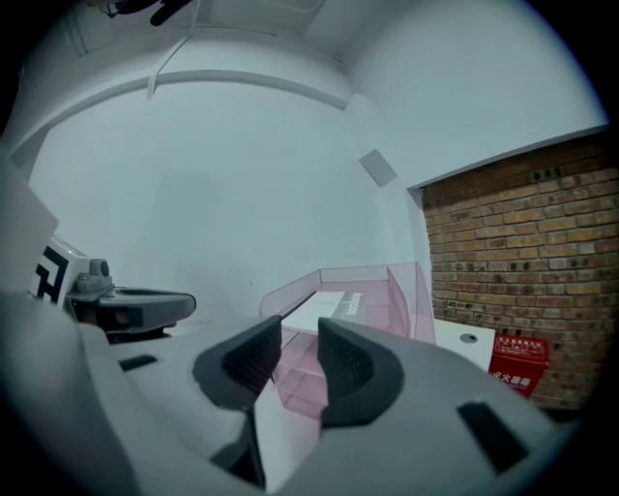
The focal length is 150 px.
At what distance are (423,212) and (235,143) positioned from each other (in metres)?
1.088

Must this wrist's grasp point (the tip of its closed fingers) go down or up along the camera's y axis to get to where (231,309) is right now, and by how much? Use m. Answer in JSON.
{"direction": "down", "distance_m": 0.168}

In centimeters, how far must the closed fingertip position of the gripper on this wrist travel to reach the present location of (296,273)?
47.3

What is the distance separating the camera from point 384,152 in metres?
0.675

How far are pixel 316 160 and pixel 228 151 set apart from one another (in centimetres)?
40.7

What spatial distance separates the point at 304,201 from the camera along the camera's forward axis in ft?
2.016

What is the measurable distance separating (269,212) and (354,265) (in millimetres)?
467

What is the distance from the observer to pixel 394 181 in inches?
29.27

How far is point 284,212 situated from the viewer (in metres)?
0.576

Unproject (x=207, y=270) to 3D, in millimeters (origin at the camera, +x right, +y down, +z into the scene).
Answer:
(-339, 80, 445)

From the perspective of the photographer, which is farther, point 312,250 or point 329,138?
point 329,138

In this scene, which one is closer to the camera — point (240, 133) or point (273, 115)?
point (240, 133)

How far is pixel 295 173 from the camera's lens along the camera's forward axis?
0.608 m

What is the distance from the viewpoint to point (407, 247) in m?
0.721

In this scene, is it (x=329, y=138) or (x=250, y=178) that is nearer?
(x=250, y=178)

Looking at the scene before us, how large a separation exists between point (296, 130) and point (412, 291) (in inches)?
33.66

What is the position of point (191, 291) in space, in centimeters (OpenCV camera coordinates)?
(-39.5, 14.9, 41.5)

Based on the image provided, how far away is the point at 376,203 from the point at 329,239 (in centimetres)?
42.5

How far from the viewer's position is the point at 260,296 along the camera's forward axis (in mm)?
512

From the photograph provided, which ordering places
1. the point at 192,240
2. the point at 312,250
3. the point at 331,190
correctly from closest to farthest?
the point at 192,240 < the point at 312,250 < the point at 331,190

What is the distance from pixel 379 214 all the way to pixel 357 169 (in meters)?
0.300

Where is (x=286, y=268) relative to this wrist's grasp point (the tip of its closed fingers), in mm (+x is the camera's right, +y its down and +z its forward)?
(-68, 30, 454)

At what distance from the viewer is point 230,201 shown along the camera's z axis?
49.3 cm

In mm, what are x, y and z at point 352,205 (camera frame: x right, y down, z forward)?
(242, -217, 727)

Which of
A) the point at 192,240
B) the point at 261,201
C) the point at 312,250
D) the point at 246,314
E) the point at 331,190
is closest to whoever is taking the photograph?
the point at 192,240

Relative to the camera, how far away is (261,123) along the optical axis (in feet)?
1.825

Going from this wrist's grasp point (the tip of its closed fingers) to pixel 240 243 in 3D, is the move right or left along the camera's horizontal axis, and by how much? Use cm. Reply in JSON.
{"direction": "left", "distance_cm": 22.9}
